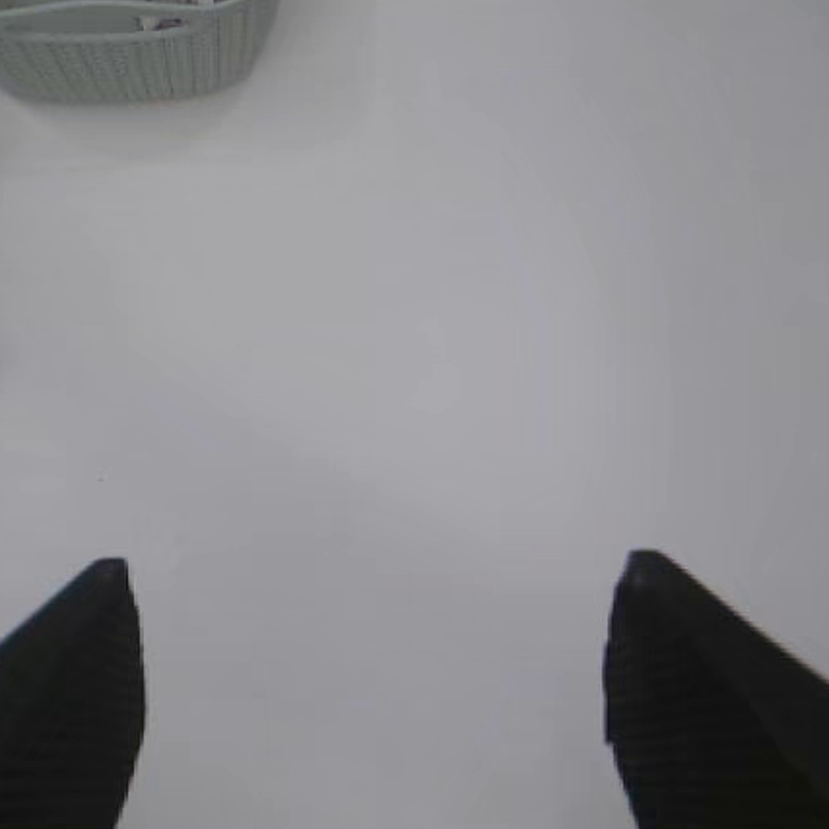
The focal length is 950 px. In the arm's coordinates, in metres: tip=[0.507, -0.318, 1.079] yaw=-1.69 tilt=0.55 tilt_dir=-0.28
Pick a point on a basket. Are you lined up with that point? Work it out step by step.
Basket: at (88, 41)
Spot straight below the gripper: (296, 519)
Offset right in the picture ≈ -0.082 m
Offset up in the picture ≈ 0.187 m
Picture right, in the arm's axes = (cos(yaw), sin(yaw)) = (cos(-1.69), sin(-1.69)) = (-0.119, -0.993)
Picture up, in the arm's axes = (-sin(yaw), cos(yaw)) = (0.993, -0.119)
Move = offset right × picture right + offset up × picture up = -0.082 × (-0.119, -0.993) + 0.187 × (0.993, -0.119) = (0.195, 0.059) m
Target = tip + move = (0.507, -0.318) + (0.195, 0.059) = (0.702, -0.259) m
Distance to move = √(0.195² + 0.059²) = 0.204 m
Lined up (within 0.02 m)? 0.204 ≥ 0.02, so no
